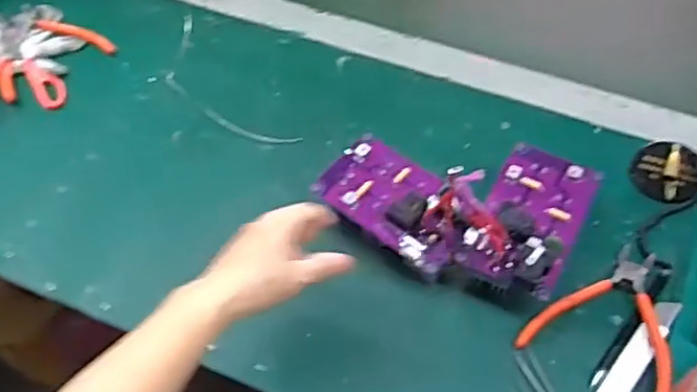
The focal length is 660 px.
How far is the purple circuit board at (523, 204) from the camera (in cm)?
58.1
